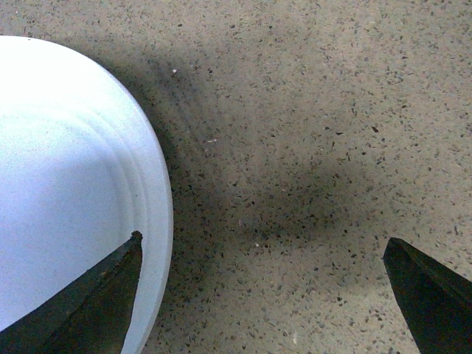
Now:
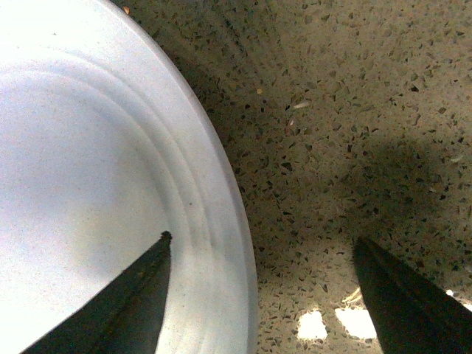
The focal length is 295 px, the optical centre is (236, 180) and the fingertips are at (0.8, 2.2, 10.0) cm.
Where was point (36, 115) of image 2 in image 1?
[32, 134]
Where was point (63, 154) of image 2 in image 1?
[46, 161]
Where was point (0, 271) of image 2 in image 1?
out of view
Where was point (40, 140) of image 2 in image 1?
[30, 151]
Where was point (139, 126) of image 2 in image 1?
[107, 145]
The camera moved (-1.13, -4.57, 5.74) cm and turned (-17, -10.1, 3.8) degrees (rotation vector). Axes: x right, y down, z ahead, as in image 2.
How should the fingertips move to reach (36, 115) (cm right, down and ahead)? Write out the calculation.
Match in image 1: (32, 134)
Lens distortion: small
With the camera's turn undone = (32, 134) rotated by (17, 10.1, -3.8) degrees = (83, 59)
Shift in y = 59 - 115 = -56 px
Pixels from centre = 59 - 180 = -121 px
Depth = (focal length × move down - pixels from centre × move ahead) / shift = (295 × (-4.57) - (-121) × 5.74) / (-56) = (-1348.15 - (-694.54)) / (-56) = -653.61 / (-56) = 11.7 cm
Right of the camera = (x - centre x) × depth / focal length = (36 - 236) × 11.7 / 295 = -7.9 cm
Down from the camera = (y - centre y) × depth / focal length = (115 - 180) × 11.7 / 295 = -2.6 cm
Offset = (right, down, depth) - fingertips = (-7.9, -2.6, 11.7) - (0.8, 2.2, 10.0) = (-8.7, -4.8, 1.7) cm
Between the fingers? no
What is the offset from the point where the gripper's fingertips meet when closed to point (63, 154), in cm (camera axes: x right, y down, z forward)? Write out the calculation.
Match in image 1: (46, 161)
Lens distortion: small
With the camera's turn undone = (46, 161) rotated by (17, 10.1, -3.8) degrees = (101, 86)
Shift in y = 86 - 154 = -68 px
Pixels from centre = 86 - 180 = -94 px
Depth = (focal length × move down - pixels from centre × move ahead) / shift = (295 × (-4.57) - (-94) × 5.74) / (-68) = (-1348.15 - (-539.56)) / (-68) = -808.59 / (-68) = 11.9 cm
Right of the camera = (x - centre x) × depth / focal length = (63 - 236) × 11.9 / 295 = -7.0 cm
Down from the camera = (y - centre y) × depth / focal length = (154 - 180) × 11.9 / 295 = -1.0 cm
Offset = (right, down, depth) - fingertips = (-7.0, -1.0, 11.9) - (0.8, 2.2, 10.0) = (-7.8, -3.2, 1.9) cm
Between the fingers? no
